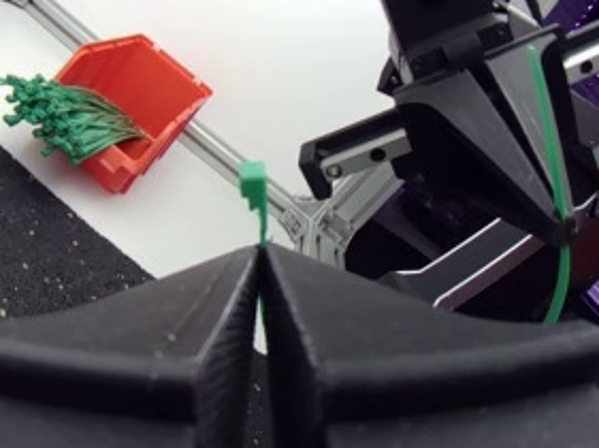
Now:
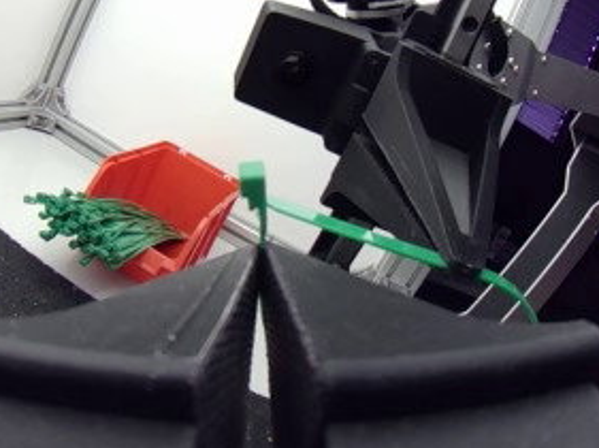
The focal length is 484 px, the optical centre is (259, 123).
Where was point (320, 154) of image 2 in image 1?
[292, 76]
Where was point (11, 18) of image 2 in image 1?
out of view
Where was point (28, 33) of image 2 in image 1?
out of view
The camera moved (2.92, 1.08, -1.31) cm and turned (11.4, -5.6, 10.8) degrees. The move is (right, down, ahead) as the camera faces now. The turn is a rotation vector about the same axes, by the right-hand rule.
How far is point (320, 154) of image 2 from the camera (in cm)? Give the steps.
Match in image 1: (292, 76)
Lens distortion: small
Without the rotation = (292, 76) rotated by (-11.4, 5.6, -10.8) degrees = (339, 162)
Disparity in x = 339 - 320 = 19 px
Pixels from centre = 339 - 259 = 80 px
Depth = (focal length * move right - pixels from centre * move ahead) / disparity = (484 * 2.92 - 80 * (-1.31)) / 19 = (1413.28 - (-104.8)) / 19 = 1518.08 / 19 = 79.9 cm
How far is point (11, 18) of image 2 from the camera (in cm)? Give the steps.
Match in image 1: out of view, so can't triangulate
Estimated depth ~ 71.4 cm
